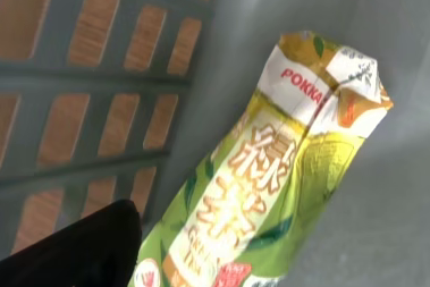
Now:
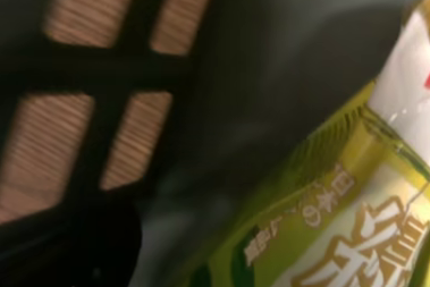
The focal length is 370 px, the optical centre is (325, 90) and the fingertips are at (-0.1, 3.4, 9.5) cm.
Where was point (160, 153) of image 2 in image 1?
[172, 129]
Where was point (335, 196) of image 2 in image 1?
[242, 123]
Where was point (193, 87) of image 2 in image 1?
[189, 90]
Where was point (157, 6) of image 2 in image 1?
[169, 49]
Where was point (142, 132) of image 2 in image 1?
[163, 116]
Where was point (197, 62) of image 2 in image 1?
[191, 78]
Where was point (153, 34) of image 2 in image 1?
[168, 64]
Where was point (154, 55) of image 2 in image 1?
[168, 74]
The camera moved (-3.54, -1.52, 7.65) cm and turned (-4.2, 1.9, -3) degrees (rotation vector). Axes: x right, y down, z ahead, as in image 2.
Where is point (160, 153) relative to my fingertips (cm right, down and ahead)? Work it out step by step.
Same point in image 1: (172, 129)
Lens distortion: small
Corrected for the turn = (172, 129) rotated by (4.2, -1.9, 3) degrees = (157, 94)
Disparity in y = 94 - 153 = -59 px
Pixels from centre = 94 - 90 = 4 px
Depth = (focal length · move down - pixels from centre · move ahead) / disparity = (370 · (-1.52) - 4 · 7.65) / (-59) = (-562.4 - 30.6) / (-59) = -593 / (-59) = 10.1 cm
Right of the camera = (x - centre x) · depth / focal length = (160 - 325) · 10.1 / 370 = -4.5 cm
Down from the camera = (y - centre y) · depth / focal length = (153 - 90) · 10.1 / 370 = 1.7 cm
Offset = (right, down, depth) - fingertips = (-4.5, 1.7, 10.1) - (-0.1, 3.4, 9.5) = (-4.4, -1.7, 0.6) cm
Would the fingertips close on that exact spot? maybe
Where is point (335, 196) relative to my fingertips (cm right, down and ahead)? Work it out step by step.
Same point in image 1: (242, 123)
Lens distortion: small
Corrected for the turn = (242, 123) rotated by (4.2, -1.9, 3) degrees = (228, 91)
Disparity in x = 228 - 335 = -107 px
Pixels from centre = 228 - 325 = -97 px
Depth = (focal length · move right - pixels from centre · move ahead) / disparity = (370 · (-3.54) - (-97) · 7.65) / (-107) = (-1309.8 - (-742.05)) / (-107) = -567.75 / (-107) = 5.3 cm
Right of the camera = (x - centre x) · depth / focal length = (335 - 325) · 5.3 / 370 = 0.1 cm
Down from the camera = (y - centre y) · depth / focal length = (196 - 90) · 5.3 / 370 = 1.5 cm
Offset = (right, down, depth) - fingertips = (0.1, 1.5, 5.3) - (-0.1, 3.4, 9.5) = (0.2, -1.9, -4.2) cm
Would the fingertips close on that exact spot? no
